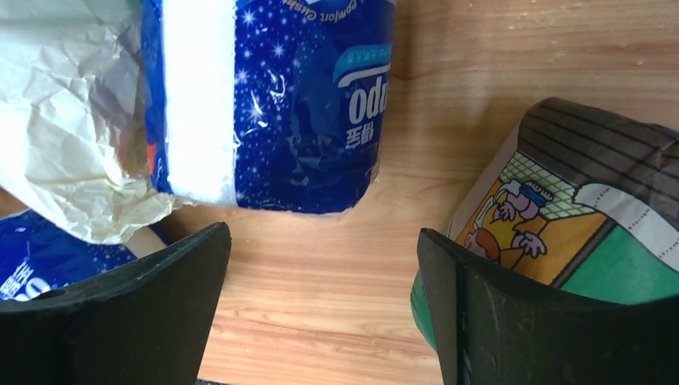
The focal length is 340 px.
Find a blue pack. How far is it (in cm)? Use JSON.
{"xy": [267, 68], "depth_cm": 10.8}
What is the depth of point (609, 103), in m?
0.178
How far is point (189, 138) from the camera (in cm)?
12.0
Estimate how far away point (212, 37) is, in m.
0.107
